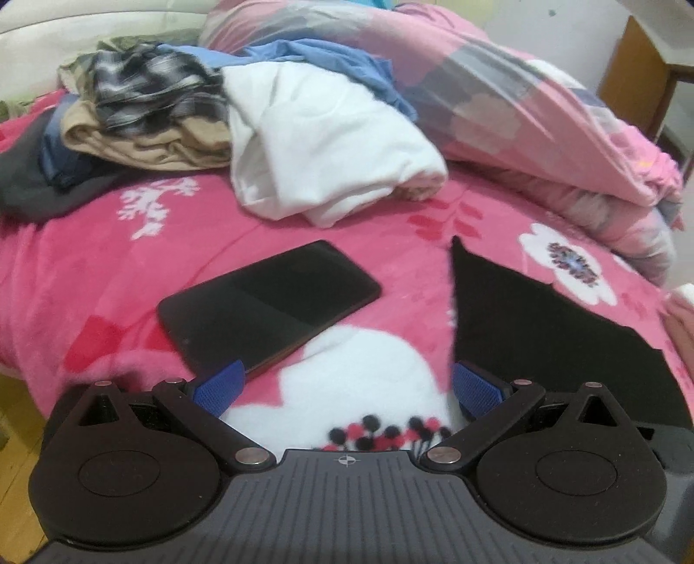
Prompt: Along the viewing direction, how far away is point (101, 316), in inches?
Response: ~5.5 in.

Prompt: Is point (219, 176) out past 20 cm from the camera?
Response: Yes.

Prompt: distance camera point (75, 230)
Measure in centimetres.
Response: ~17.8 cm.

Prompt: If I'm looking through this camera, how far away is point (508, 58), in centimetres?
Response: ~40.6 cm.

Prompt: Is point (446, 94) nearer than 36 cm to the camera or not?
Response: No.

